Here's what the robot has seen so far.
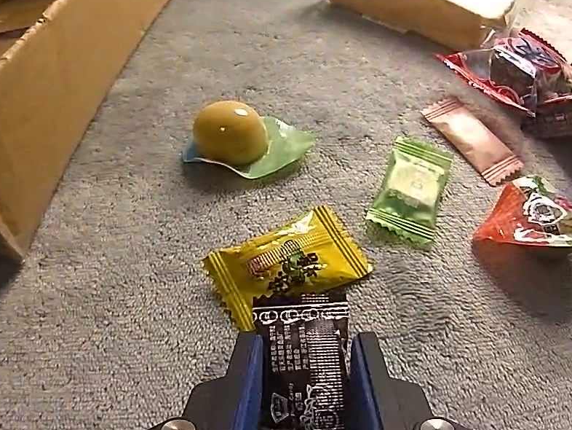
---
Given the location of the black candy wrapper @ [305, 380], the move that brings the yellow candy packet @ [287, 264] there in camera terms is 0.6 centimeters to the right, 3.0 centimeters down and 2.1 centimeters back.
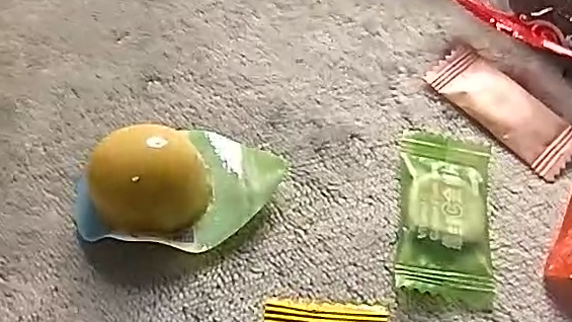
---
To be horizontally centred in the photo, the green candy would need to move left.
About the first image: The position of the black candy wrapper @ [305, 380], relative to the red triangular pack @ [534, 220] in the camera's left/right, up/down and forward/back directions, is 8.1 centimeters to the left, 4.4 centimeters down and 2.8 centimeters back.
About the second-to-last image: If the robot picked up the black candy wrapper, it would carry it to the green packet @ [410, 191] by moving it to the right in the frame.
